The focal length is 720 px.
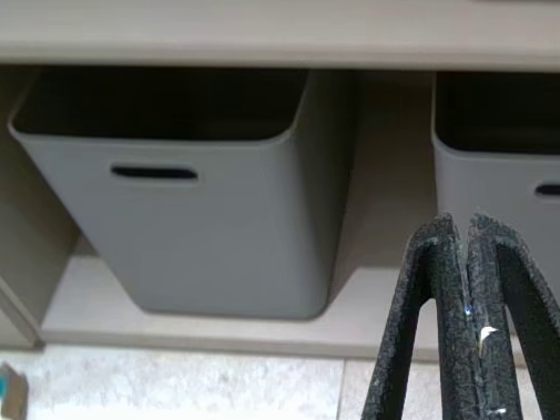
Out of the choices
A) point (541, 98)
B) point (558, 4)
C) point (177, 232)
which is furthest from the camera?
point (541, 98)

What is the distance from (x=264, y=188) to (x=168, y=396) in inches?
12.79

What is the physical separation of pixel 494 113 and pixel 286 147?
14.99 inches

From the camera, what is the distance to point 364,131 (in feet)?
3.411

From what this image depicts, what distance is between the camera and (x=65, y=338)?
3.007ft

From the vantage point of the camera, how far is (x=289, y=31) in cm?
53.5

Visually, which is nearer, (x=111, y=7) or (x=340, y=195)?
(x=111, y=7)

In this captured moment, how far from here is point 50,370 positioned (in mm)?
905

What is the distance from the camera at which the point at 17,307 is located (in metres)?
0.864

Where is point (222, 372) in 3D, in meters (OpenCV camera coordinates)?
(-0.066, 0.191, 0.863)

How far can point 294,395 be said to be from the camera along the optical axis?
0.829 m

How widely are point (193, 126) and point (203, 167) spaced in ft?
1.199

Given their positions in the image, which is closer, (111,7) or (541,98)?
(111,7)

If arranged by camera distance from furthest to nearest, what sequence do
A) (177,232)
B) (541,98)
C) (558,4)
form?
1. (541,98)
2. (177,232)
3. (558,4)

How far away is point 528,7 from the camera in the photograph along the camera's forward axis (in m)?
0.511

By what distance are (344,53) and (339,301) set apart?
41.0cm

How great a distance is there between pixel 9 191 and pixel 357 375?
0.432 meters

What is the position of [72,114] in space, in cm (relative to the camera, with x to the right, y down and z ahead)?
(-19.7, -9.2, 75.4)

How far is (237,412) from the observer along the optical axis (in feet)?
2.712

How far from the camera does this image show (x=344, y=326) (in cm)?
84.2

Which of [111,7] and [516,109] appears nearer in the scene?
[111,7]

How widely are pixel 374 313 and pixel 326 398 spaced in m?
0.114

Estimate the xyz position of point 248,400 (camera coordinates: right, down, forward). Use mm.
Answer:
(-34, 218, 835)
